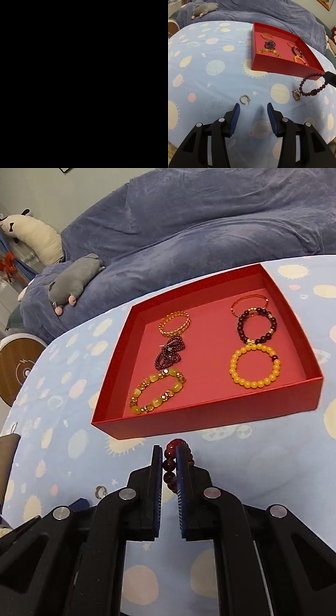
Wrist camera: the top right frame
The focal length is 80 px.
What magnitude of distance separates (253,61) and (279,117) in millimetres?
120

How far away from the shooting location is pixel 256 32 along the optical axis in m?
0.30

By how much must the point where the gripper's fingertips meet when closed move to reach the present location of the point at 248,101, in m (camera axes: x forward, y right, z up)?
(0.012, -0.009, 0.003)

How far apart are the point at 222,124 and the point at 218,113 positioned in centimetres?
5.8

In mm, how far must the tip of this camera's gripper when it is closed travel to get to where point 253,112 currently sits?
16

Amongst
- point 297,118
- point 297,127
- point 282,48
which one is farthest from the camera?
point 282,48

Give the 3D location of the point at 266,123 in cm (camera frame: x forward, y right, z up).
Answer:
(12.7, 2.5, -7.0)

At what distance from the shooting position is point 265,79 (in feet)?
0.57

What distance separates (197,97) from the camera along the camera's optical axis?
0.410ft

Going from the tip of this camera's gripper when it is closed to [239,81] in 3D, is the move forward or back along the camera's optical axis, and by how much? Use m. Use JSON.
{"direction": "forward", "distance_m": 0.030}

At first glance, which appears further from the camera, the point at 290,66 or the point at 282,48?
the point at 282,48

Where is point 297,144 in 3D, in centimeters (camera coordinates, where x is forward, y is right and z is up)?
(10.9, 9.4, -12.7)

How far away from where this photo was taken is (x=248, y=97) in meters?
0.15

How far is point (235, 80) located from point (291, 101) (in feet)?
0.43

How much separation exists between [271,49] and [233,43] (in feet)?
0.41

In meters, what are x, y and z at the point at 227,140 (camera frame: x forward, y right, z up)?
(0.101, -0.040, -0.091)

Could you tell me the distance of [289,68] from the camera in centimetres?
17.4

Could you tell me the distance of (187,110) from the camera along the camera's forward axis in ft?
0.35

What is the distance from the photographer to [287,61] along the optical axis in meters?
0.15

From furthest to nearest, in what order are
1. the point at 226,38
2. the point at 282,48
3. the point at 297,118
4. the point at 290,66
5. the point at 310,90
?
the point at 282,48 > the point at 226,38 > the point at 310,90 > the point at 290,66 > the point at 297,118

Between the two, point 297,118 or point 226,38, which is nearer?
point 297,118

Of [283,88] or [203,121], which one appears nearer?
[203,121]

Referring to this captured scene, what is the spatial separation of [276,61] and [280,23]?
886mm

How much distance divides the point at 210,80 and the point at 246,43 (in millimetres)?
168

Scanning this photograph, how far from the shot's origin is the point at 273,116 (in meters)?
0.09

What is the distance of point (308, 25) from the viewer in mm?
774

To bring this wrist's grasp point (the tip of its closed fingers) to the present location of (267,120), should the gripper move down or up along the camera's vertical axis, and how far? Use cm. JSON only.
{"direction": "down", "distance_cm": 3.1}
